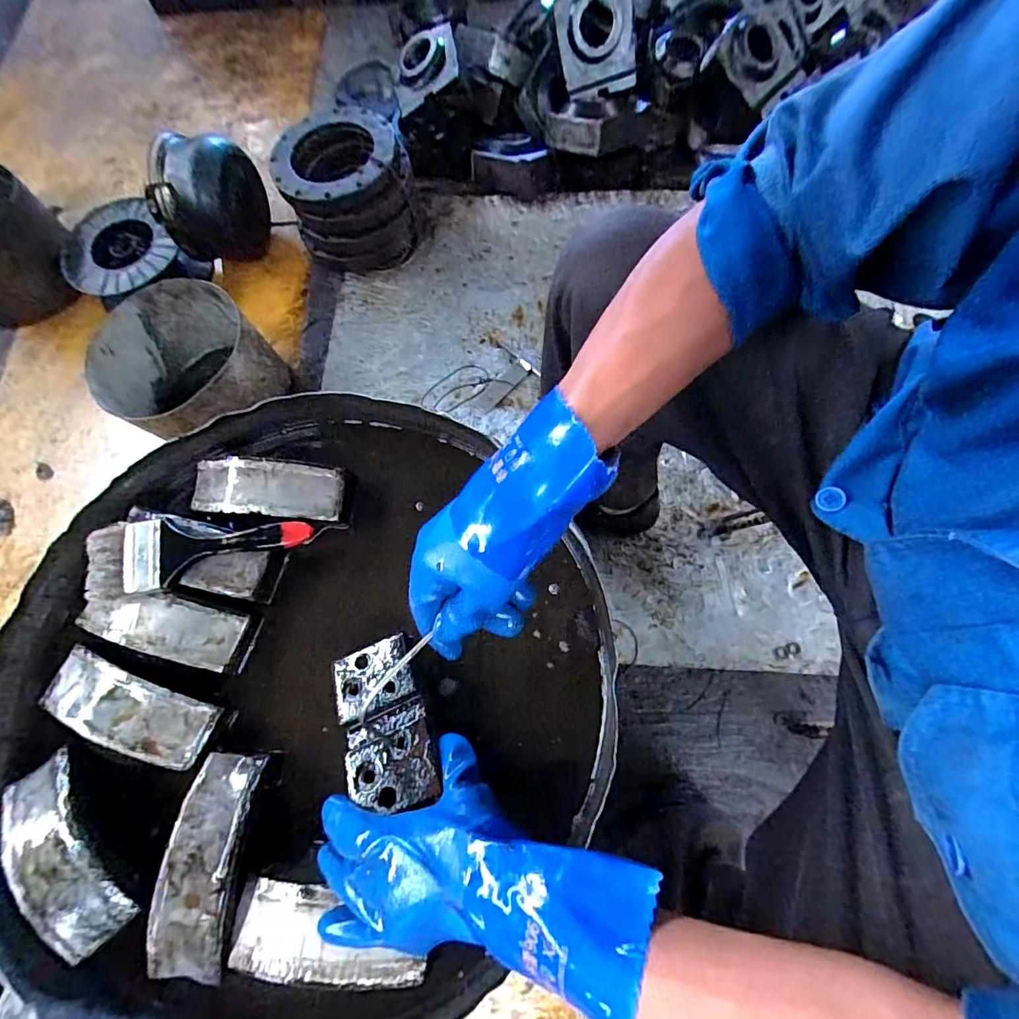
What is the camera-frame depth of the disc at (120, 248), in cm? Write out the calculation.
Opposite edges: (69, 284), (159, 223)
Actual span across the line of sight ~ 23.3 cm
Span in the image = sqrt((159 - 69)**2 + (284 - 223)**2) = 109 px
Focal length ~ 470 px
Distance = focal length * actual span / span in the image = 470 * 23.3 / 109 = 100.5 cm
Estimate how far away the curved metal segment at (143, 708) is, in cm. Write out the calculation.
Opposite edges: (52, 679), (203, 747)
Actual span across the line of sight ~ 15.9 cm
Span in the image = sqrt((203 - 52)**2 + (747 - 679)**2) = 166 px
Distance = focal length * actual span / span in the image = 470 * 15.9 / 166 = 45.0 cm
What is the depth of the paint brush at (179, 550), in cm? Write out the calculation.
Opposite edges: (91, 535), (306, 544)
Actual span across the line of sight ~ 20.8 cm
Span in the image = sqrt((306 - 91)**2 + (544 - 535)**2) = 215 px
Distance = focal length * actual span / span in the image = 470 * 20.8 / 215 = 45.5 cm
